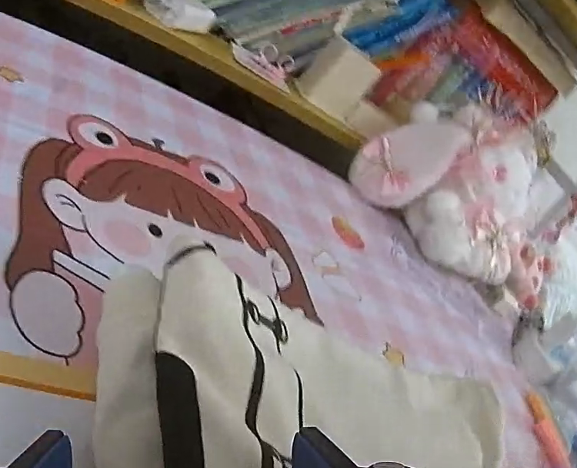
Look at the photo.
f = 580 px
**Question:** Estimate depth: the point at [175, 77]. Round it. Say it as you would aloud.
**Answer:** fifty-two centimetres

**Question:** Is distance camera to the point at [24, 217] smaller than 53 centimetres?
**Answer:** yes

**Question:** Camera-to-point at [97, 461] range? Round it. Say it as you would aloud.
**Answer:** seventeen centimetres

**Question:** How far apart are the point at [22, 299] and the point at [53, 356] in real space, point to point? Round it. Say it as you would aloud.
**Answer:** three centimetres

**Question:** Which is at less depth: the point at [53, 356] or the point at [494, 190]?
**Answer:** the point at [53, 356]

**Question:** depth from camera for the point at [22, 299]
Round it. Say it as you would aloud.
**Answer:** twenty-two centimetres

